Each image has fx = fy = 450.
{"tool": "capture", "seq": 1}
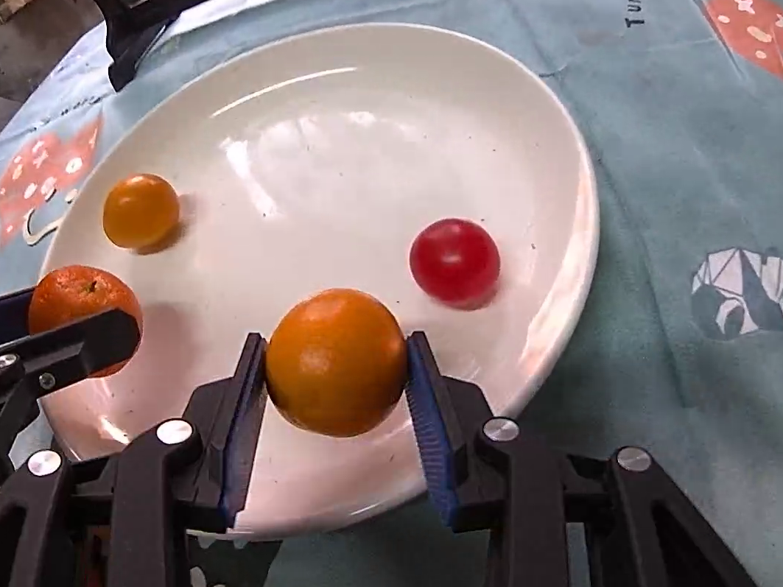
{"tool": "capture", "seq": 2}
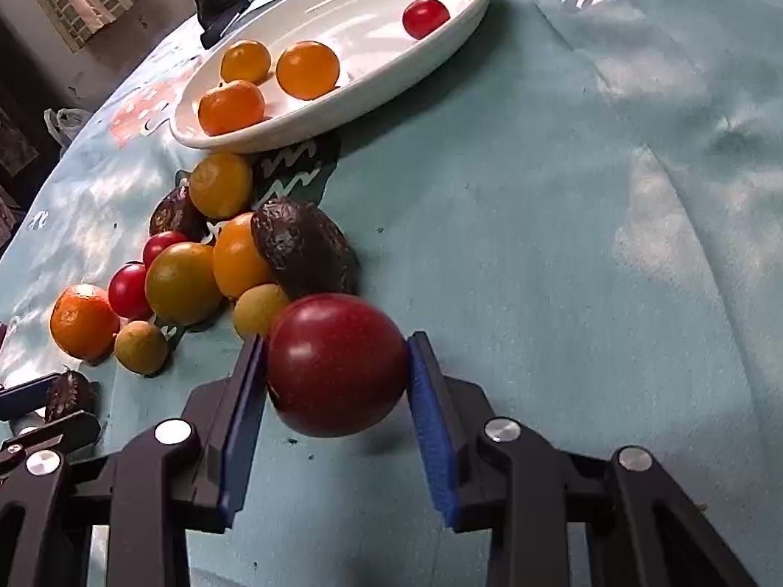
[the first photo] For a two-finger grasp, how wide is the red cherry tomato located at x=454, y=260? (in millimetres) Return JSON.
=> {"answer_mm": 30}
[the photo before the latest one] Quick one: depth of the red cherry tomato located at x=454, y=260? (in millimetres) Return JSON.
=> {"answer_mm": 140}
